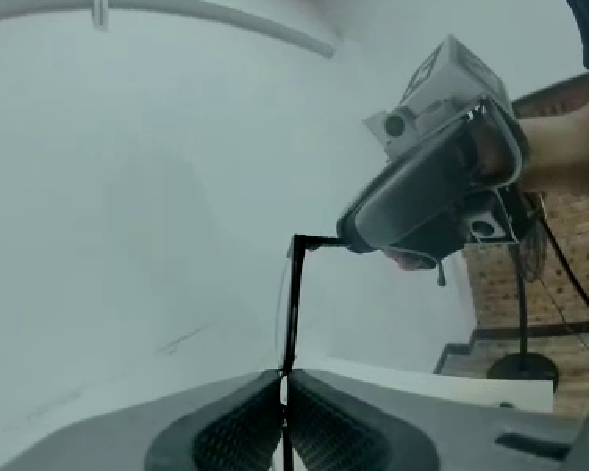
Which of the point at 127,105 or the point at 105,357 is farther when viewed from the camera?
the point at 127,105

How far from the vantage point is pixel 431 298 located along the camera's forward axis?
1.430 meters

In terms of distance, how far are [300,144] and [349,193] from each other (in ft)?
1.005

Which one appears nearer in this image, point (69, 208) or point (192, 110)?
point (69, 208)

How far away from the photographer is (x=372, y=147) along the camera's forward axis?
4.381 feet

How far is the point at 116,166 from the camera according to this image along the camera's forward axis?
458 millimetres

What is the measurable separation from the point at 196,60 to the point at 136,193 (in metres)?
0.537

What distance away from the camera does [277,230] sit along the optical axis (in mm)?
724

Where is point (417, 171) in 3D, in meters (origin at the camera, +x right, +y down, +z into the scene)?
(0.062, -0.033, 0.112)

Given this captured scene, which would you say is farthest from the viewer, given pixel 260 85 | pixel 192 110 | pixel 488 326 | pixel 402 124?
pixel 488 326

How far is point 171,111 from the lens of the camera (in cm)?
57.8

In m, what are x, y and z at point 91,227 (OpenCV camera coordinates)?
(-0.424, -0.024, 0.399)

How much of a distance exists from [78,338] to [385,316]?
1096 mm

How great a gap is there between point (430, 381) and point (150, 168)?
2.753 ft

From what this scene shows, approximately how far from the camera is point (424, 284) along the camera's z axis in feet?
4.572

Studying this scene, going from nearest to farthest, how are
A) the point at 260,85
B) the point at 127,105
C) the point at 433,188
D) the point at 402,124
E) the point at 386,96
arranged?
the point at 433,188 < the point at 402,124 < the point at 127,105 < the point at 260,85 < the point at 386,96

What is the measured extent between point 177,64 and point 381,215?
2.769 feet

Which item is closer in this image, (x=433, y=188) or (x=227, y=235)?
(x=433, y=188)

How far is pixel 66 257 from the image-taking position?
353mm

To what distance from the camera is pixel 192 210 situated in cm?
56.2

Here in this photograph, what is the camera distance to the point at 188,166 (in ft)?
1.901

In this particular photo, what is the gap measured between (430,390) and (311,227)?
59.7cm

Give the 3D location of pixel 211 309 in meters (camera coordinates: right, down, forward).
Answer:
(-0.200, 0.177, 0.531)
